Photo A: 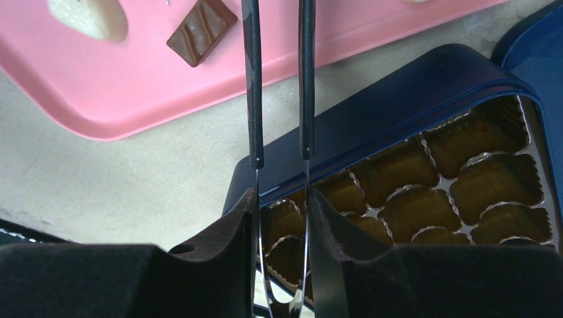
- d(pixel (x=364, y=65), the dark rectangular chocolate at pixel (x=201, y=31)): 9.4 cm.
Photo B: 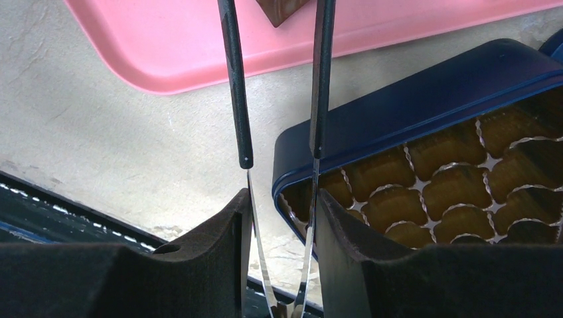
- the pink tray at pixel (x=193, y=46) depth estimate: 18.1 cm.
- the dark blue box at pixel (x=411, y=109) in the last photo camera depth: 16.8 cm.
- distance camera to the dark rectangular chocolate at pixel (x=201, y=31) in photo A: 14.7 cm.
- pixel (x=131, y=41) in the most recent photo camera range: 17.9 cm.
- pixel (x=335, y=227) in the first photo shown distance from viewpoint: 9.2 cm.
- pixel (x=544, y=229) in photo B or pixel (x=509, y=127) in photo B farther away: Pixel (x=544, y=229) in photo B.
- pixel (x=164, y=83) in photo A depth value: 18.0 cm.
